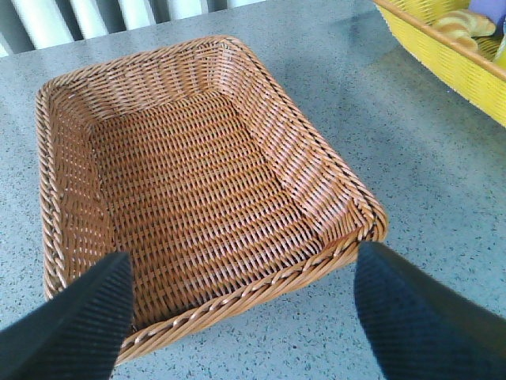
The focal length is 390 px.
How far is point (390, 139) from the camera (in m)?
0.439
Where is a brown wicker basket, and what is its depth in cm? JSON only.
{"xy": [349, 197], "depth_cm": 31.5}
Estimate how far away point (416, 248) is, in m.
0.343
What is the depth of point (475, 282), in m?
0.319
